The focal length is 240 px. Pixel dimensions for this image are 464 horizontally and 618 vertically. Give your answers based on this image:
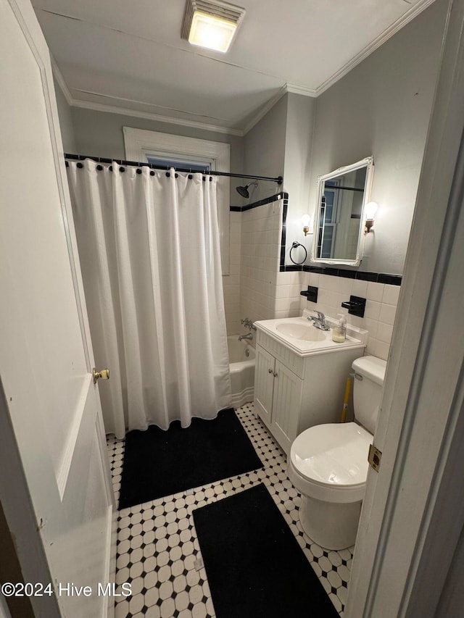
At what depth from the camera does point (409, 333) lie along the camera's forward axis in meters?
0.47

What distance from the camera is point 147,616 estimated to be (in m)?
0.94

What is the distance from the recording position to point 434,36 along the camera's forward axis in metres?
1.12

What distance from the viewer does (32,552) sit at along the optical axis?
364 mm

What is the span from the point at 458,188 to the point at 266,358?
57.8 inches

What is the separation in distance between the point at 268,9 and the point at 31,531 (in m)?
2.05

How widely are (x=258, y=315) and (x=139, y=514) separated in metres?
1.63

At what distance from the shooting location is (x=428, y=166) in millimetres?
433

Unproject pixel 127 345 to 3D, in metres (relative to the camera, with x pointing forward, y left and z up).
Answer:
(1.71, 0.75, -0.26)

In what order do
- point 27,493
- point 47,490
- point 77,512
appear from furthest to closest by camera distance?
point 77,512
point 47,490
point 27,493

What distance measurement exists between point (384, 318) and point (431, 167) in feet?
3.62

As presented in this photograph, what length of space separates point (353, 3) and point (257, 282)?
169 cm

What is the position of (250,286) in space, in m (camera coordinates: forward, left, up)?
(2.43, -0.19, 0.23)

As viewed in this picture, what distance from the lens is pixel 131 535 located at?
121cm

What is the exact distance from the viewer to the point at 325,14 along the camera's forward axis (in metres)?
1.21

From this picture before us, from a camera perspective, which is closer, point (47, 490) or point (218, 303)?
point (47, 490)

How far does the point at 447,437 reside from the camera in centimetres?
43

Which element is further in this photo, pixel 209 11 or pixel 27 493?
pixel 209 11

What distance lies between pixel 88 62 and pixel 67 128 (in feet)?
1.51

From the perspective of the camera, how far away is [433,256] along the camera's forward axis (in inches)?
16.9

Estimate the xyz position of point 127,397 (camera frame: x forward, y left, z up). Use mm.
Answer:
(1798, 776, -660)

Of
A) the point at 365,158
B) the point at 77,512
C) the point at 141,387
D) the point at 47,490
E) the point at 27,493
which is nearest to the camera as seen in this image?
the point at 27,493
